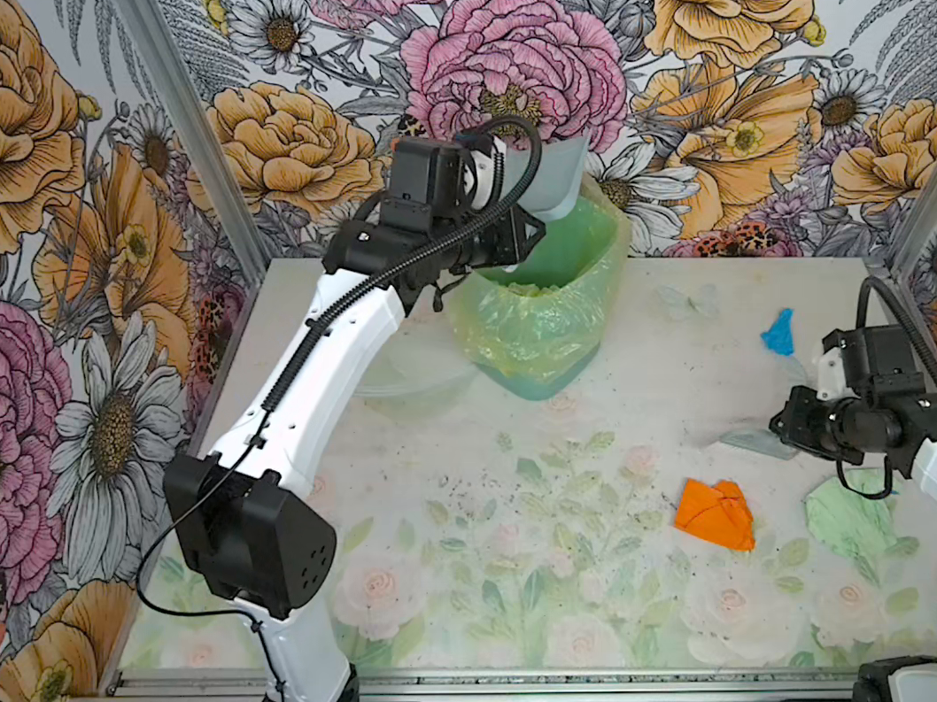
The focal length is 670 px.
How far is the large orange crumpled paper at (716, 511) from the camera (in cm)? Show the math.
Edges: (678, 501), (755, 521)
Physical size ≈ 10.4 cm
Apparent size = √((755 - 678)² + (521 - 501)²) = 80 px
Distance from the camera = focal length × physical size / apparent size = 670 × 10.4 / 80 = 87.1 cm
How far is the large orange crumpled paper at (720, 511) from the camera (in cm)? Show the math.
Edges: (711, 542), (728, 480)
Physical size ≈ 9.3 cm
Apparent size = √((728 - 711)² + (542 - 480)²) = 64 px
Distance from the camera = focal length × physical size / apparent size = 670 × 9.3 / 64 = 97.4 cm
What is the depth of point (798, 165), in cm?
111.9
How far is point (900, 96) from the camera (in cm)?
102.9
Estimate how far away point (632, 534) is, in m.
0.911
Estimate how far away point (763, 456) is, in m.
0.889
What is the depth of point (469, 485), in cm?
95.5
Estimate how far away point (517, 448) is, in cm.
98.9
